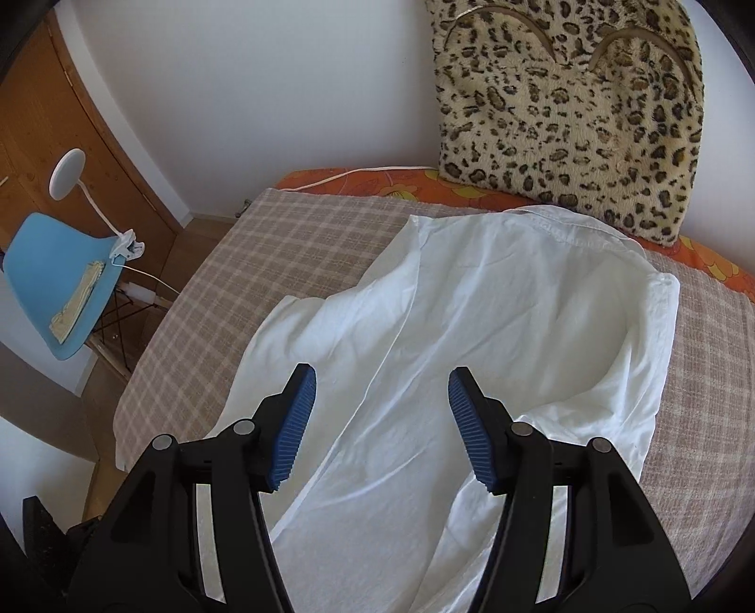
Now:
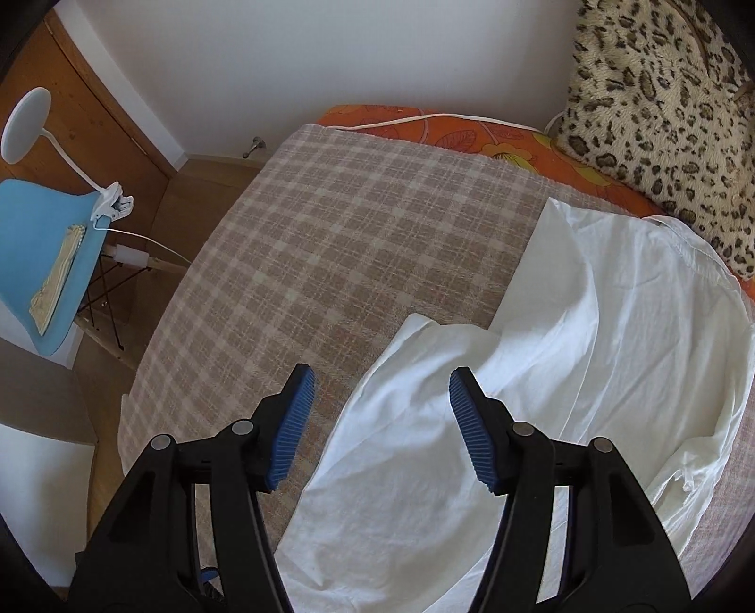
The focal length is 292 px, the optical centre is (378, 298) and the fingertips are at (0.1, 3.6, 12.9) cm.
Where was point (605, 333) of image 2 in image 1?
[441, 303]
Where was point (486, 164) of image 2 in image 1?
[375, 201]
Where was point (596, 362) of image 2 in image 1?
[429, 324]
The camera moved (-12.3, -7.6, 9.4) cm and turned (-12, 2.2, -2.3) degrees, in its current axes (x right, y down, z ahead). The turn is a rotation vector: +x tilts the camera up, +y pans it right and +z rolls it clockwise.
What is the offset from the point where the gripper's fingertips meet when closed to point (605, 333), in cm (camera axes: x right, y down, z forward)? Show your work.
Same point in image 1: (441, 303)
Lens distortion: too large to triangulate
Estimated depth ≈ 17.2 cm
Right of the camera ≈ 17.4 cm
Down from the camera ≈ 2.7 cm
From the fingertips = (right, down, depth) − fingertips = (17.4, 2.7, 17.2) − (0.1, 3.6, 12.9) = (17.3, -0.9, 4.3) cm
Between the fingers? no
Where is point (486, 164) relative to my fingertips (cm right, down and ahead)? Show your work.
Same point in image 1: (375, 201)
Lens distortion: too large to triangulate
Estimated depth ≈ 26.5 cm
Right of the camera ≈ 11.1 cm
Down from the camera ≈ -13.9 cm
From the fingertips = (right, down, depth) − fingertips = (11.1, -13.9, 26.5) − (0.1, 3.6, 12.9) = (11.0, -17.5, 13.6) cm
Between the fingers? no
